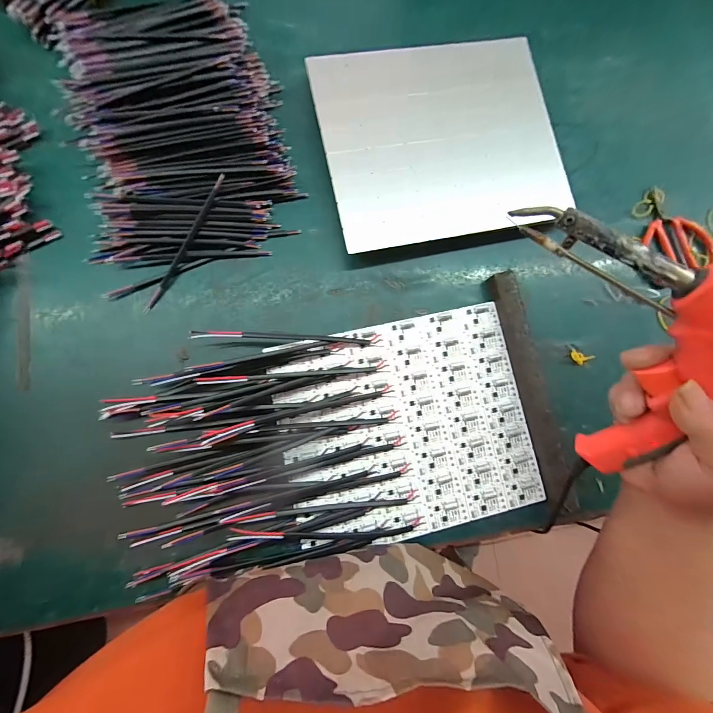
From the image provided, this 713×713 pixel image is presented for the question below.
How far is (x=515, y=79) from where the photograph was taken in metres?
0.35

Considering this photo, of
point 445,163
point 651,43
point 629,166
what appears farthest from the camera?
point 651,43

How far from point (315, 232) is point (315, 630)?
0.32 m

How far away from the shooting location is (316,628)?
186mm

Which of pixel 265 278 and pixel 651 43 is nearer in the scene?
pixel 265 278

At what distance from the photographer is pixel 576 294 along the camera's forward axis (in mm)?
353

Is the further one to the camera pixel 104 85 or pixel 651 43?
pixel 651 43

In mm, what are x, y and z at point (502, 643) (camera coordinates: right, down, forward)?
(96, 189, 214)

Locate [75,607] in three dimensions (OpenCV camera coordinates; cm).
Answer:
(-23.5, 21.0, 27.1)

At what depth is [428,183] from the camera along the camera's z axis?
322mm

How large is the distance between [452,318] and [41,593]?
0.44 meters

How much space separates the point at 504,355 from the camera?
0.33 metres

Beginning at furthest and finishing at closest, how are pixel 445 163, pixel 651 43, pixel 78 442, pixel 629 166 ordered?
1. pixel 651 43
2. pixel 629 166
3. pixel 445 163
4. pixel 78 442

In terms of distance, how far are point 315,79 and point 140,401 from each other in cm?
34.6

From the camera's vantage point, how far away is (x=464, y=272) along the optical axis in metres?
0.34

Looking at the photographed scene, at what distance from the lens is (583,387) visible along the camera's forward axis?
0.34m

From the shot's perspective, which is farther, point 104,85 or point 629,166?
point 629,166

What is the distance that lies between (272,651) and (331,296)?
0.863 feet

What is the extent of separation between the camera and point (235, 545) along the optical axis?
0.874ft

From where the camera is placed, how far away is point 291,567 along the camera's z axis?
232 mm

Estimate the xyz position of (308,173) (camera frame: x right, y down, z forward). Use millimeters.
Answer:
(-49, -189, 335)

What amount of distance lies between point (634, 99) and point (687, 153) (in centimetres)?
9.7

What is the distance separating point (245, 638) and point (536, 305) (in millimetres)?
374
